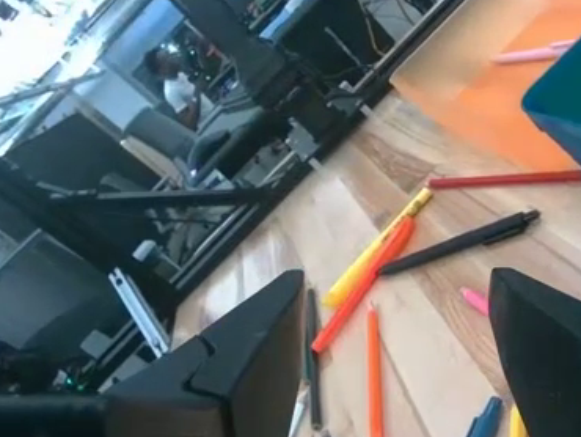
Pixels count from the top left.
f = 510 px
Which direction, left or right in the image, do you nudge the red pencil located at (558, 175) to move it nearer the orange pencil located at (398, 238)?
left
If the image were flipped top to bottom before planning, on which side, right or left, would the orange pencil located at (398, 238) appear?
right
